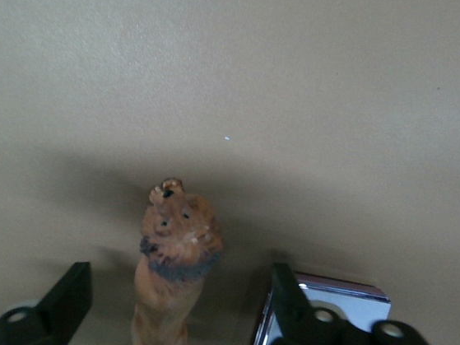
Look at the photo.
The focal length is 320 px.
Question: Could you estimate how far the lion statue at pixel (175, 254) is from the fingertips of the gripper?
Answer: ~4.2 cm.

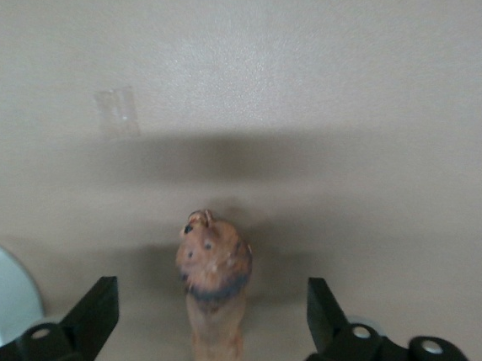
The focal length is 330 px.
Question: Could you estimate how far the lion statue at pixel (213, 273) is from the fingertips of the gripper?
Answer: ~3.6 cm.

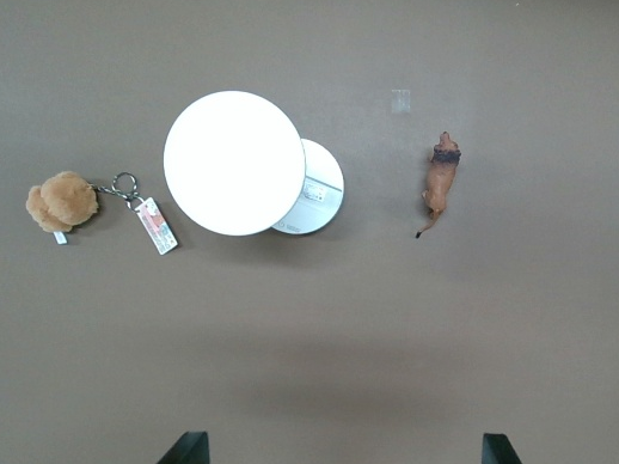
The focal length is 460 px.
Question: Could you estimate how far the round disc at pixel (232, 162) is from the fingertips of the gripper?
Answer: ~28.6 cm.

